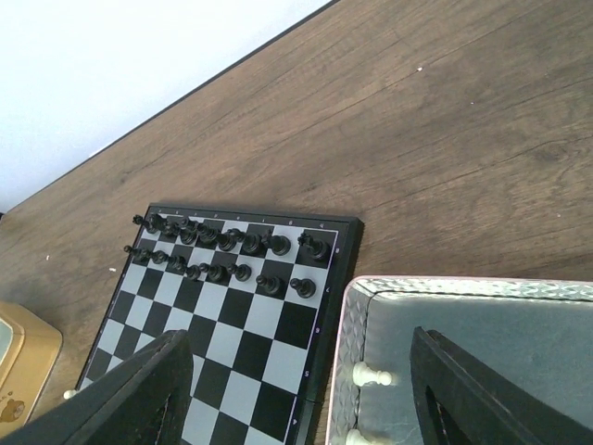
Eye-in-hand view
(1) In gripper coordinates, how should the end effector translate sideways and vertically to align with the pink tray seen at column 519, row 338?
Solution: The sideways and vertical offset from the gripper's axis to the pink tray seen at column 519, row 338 is 13.3 centimeters right and 8.5 centimeters down.
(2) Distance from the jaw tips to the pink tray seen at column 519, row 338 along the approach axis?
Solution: The approach depth from the fingertips to the pink tray seen at column 519, row 338 is about 9.7 centimeters.
